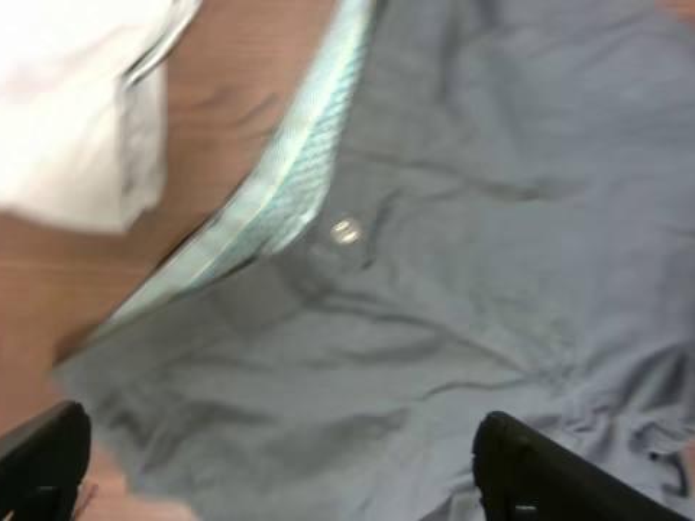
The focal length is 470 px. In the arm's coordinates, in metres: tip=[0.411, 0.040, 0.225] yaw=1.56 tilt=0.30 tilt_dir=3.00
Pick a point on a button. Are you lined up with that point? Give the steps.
Button: pixel (346, 230)
Where the gripper would land: (271, 255)
Error right in the image ≈ 0.052 m
Error up in the image ≈ 0.018 m
Image right, in the arm's axes = (cos(yaw), sin(yaw)) = (cos(1.56), sin(1.56)) = (0.011, 1.000)
Image up, in the arm's axes = (-sin(yaw), cos(yaw)) = (-1.000, 0.011)
Move = error right · image right + error up · image up = 0.052 · (0.011, 1.000) + 0.018 · (-1.000, 0.011) = (-0.017, 0.052) m
Goal = tip + move = (0.411, 0.040) + (-0.017, 0.052) = (0.394, 0.092) m
Distance to move = √((-0.017)² + 0.052²) = 0.055 m
Lined up (within 0.02 m)? 0.055 ≥ 0.02, so no
